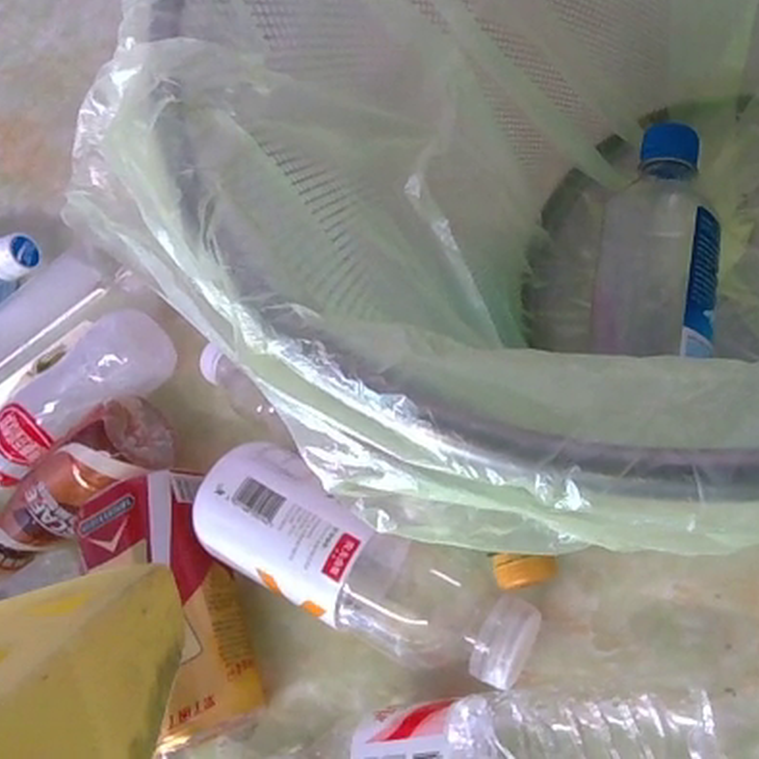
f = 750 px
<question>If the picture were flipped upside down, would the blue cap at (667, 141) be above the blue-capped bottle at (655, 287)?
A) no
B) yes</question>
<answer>A)</answer>
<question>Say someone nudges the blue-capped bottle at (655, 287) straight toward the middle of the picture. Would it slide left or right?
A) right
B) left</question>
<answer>B)</answer>
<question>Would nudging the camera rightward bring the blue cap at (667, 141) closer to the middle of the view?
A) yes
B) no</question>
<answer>A)</answer>
